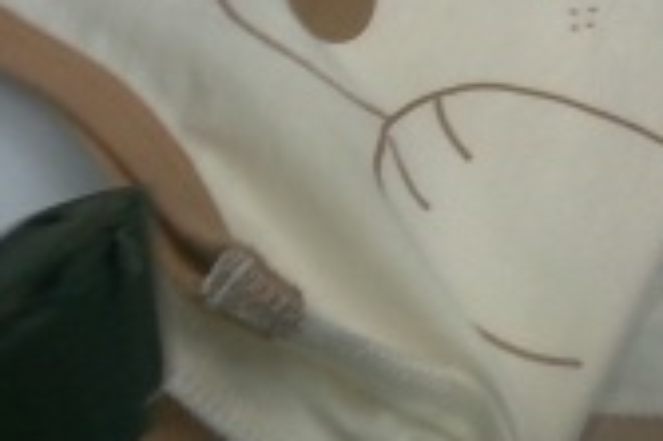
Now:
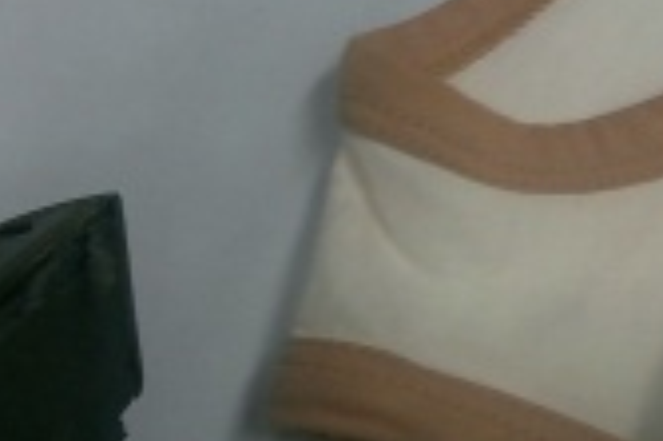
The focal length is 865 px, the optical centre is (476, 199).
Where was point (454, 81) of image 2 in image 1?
out of view
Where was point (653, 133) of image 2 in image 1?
out of view
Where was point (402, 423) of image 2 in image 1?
out of view
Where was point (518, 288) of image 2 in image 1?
out of view
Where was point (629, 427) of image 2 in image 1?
out of view
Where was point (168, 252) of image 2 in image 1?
out of view
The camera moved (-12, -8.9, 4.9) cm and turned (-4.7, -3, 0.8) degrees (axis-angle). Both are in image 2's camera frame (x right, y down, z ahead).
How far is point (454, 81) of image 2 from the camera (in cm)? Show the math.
Same point in image 1: out of view, so can't triangulate
Estimated depth: about 14.1 cm
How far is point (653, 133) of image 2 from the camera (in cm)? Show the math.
Same point in image 1: out of view, so can't triangulate
Estimated depth: about 13.9 cm
